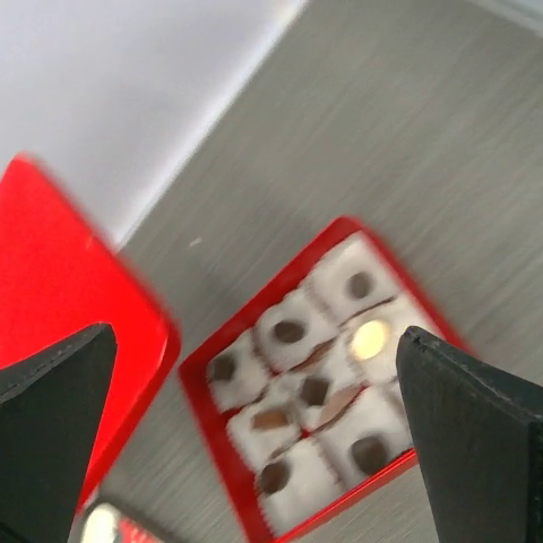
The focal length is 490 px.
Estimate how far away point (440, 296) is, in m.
0.428
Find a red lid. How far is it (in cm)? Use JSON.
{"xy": [42, 283], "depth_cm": 28.6}
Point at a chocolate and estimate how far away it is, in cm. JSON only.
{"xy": [368, 449], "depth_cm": 42.3}
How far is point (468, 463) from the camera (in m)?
0.099
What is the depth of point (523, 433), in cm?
7.8
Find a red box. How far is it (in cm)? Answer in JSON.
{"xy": [345, 226], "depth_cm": 46.9}
